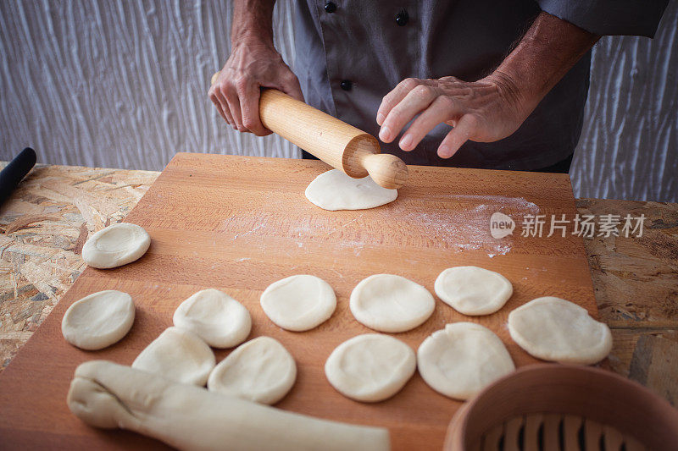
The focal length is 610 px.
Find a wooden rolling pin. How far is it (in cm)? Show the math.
Location: (329, 139)
Endpoints: (212, 76), (405, 179)
Span in the image = sqrt((405 - 212)**2 + (179 - 76)**2) = 219 px
Actual span ~ 27.7 cm
Depth = focal length * actual span / span in the image = 610 * 27.7 / 219 = 77.2 cm
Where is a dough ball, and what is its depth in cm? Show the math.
Location: (559, 332)
Endpoints: (508, 317), (611, 346)
Span in the image = sqrt((611 - 508)**2 + (346 - 317)**2) = 107 px
Actual span ~ 10.7 cm
Depth = focal length * actual span / span in the image = 610 * 10.7 / 107 = 61.0 cm
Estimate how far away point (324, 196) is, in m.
0.811
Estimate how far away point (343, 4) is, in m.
0.854
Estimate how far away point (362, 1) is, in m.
0.845
